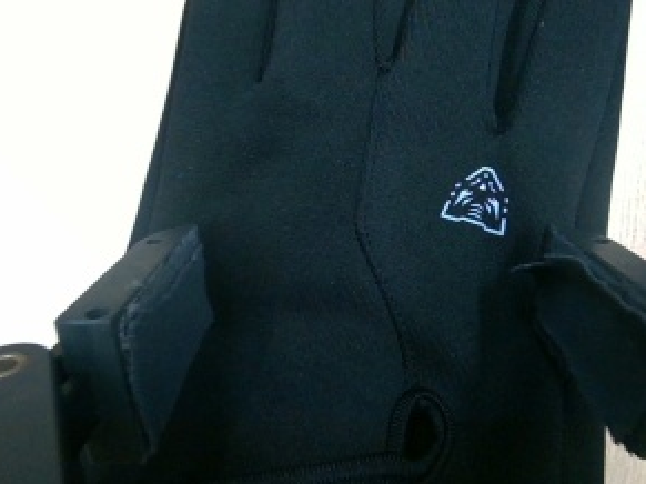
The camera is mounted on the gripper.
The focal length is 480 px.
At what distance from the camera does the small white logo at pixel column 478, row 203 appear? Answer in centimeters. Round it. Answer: 10
